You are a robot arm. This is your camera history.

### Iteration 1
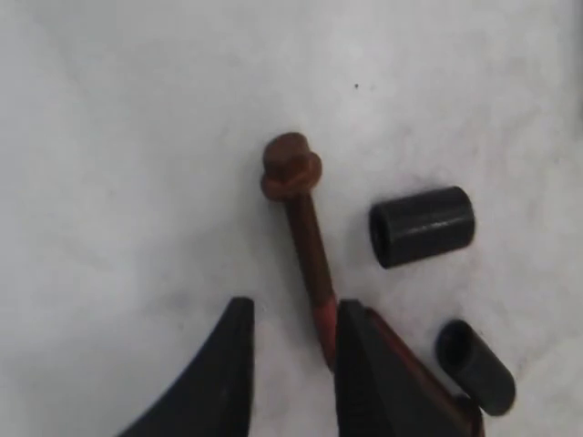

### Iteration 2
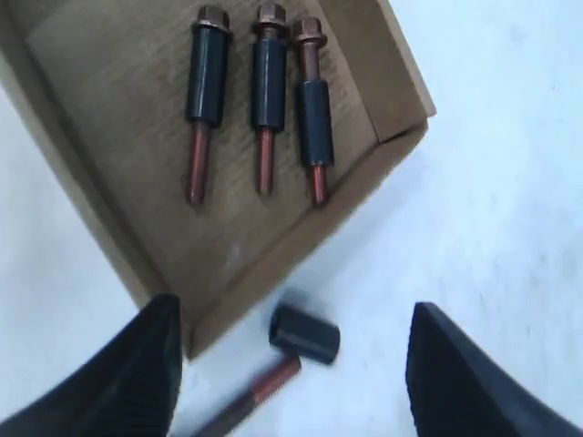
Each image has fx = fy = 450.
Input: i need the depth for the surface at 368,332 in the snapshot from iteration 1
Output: 100 millimeters
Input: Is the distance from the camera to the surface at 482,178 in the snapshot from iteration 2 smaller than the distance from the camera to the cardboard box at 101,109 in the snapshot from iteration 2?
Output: no
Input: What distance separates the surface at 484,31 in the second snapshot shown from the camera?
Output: 241 millimeters
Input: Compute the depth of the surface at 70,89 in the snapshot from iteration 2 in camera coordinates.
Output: 184 millimeters
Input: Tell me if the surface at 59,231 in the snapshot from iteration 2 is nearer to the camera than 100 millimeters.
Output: no
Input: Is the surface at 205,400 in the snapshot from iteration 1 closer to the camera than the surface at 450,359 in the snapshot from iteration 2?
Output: yes
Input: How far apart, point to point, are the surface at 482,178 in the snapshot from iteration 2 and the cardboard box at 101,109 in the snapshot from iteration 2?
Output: 189 millimeters
